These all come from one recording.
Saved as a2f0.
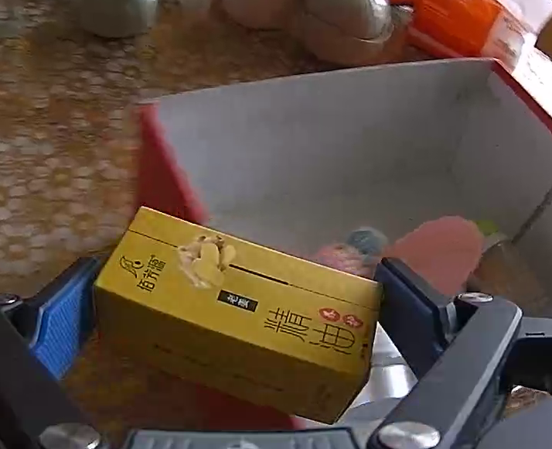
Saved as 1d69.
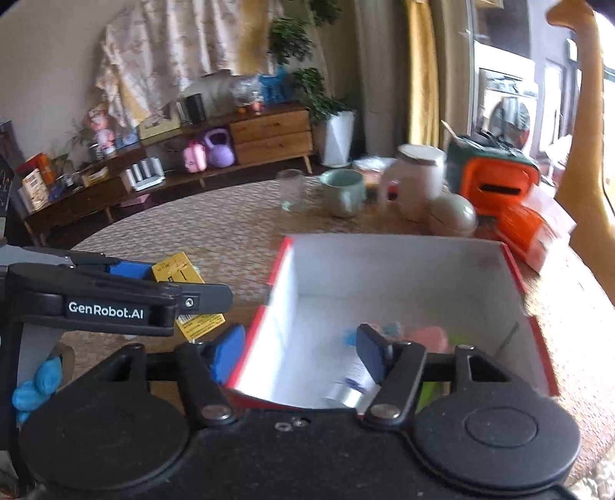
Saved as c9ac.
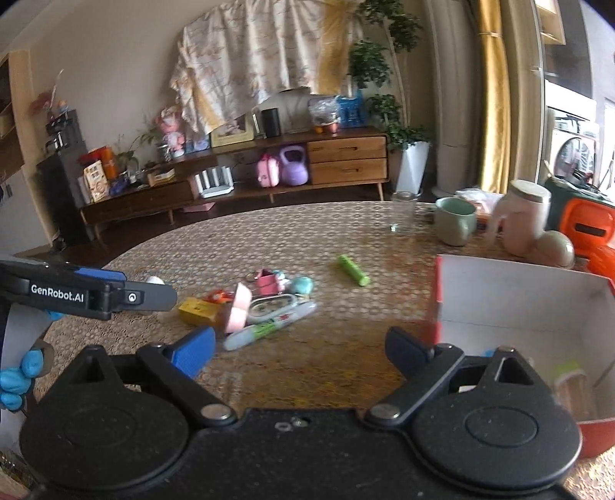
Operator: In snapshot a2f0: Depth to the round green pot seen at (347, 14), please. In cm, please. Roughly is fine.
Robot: The camera is 49 centimetres from the round green pot seen at (347, 14).
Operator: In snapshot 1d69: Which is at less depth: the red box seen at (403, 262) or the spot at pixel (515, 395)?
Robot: That's the spot at pixel (515, 395).
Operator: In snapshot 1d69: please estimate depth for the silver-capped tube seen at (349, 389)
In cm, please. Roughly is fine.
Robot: Roughly 26 centimetres.
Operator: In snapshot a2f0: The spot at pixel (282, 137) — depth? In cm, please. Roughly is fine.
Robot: Estimated at 36 centimetres.
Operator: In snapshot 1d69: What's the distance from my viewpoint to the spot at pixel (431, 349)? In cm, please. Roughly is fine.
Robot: Maybe 26 centimetres.
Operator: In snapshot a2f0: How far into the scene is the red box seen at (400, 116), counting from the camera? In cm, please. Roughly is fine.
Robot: Estimated at 40 centimetres.
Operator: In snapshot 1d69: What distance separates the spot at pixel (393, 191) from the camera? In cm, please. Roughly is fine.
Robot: It's about 52 centimetres away.
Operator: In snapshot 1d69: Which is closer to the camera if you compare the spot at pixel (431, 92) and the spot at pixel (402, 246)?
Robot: The spot at pixel (402, 246), by the look of it.
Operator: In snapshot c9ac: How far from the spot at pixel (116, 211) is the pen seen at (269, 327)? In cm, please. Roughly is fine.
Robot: Estimated: 217 centimetres.
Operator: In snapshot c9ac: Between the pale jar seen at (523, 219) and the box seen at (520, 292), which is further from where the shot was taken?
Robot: The pale jar is deeper.
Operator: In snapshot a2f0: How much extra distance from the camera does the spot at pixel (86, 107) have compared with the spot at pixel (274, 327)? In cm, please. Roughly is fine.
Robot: The spot at pixel (86, 107) is 30 centimetres farther back.
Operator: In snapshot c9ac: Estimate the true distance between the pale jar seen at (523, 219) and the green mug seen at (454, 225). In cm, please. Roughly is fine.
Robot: That's roughly 14 centimetres.
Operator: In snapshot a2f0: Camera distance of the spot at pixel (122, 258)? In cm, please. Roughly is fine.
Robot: 14 centimetres, roughly.
